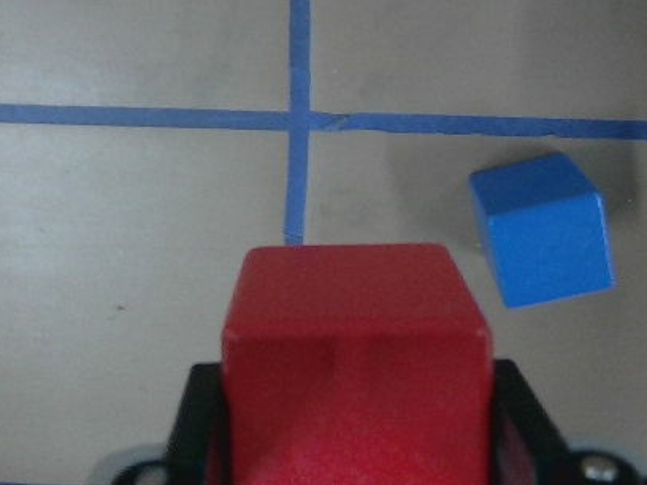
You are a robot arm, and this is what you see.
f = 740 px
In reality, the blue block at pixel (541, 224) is 5.1 centimeters wide.
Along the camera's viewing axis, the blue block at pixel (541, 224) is 31.8 centimeters out.
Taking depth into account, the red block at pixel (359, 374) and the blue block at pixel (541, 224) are 20.7 centimeters apart.
